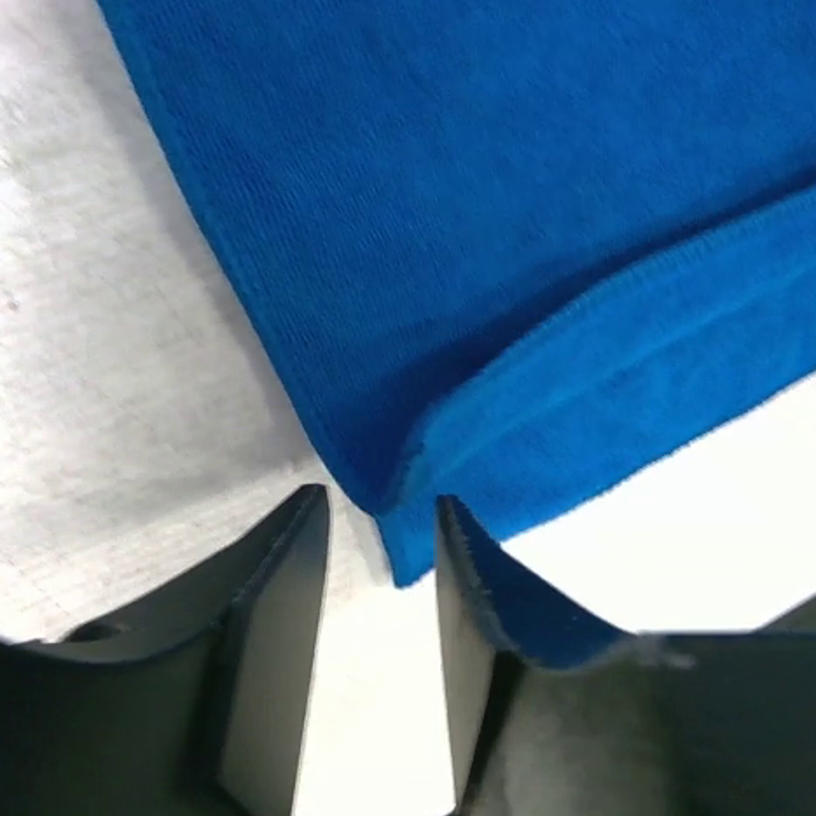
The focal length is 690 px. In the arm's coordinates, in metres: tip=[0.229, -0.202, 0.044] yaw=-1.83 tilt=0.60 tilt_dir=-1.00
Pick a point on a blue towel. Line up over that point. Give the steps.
Blue towel: at (528, 240)
Going straight down, the gripper lands at: (342, 459)
Gap right in the image ≈ 0.049 m
Gap up in the image ≈ 0.048 m
Image right, in the arm's axes = (cos(yaw), sin(yaw)) = (cos(-1.83), sin(-1.83)) = (-0.256, -0.967)
Image up, in the arm's axes = (-sin(yaw), cos(yaw)) = (0.967, -0.256)
Move = gap right × image right + gap up × image up = 0.049 × (-0.256, -0.967) + 0.048 × (0.967, -0.256) = (0.034, -0.060) m
Goal = tip + move = (0.229, -0.202) + (0.034, -0.060) = (0.263, -0.262) m
Distance to move = √(0.034² + (-0.060)²) = 0.069 m
Lined up before moving (within 0.02 m)? 0.069 ≥ 0.02, so no
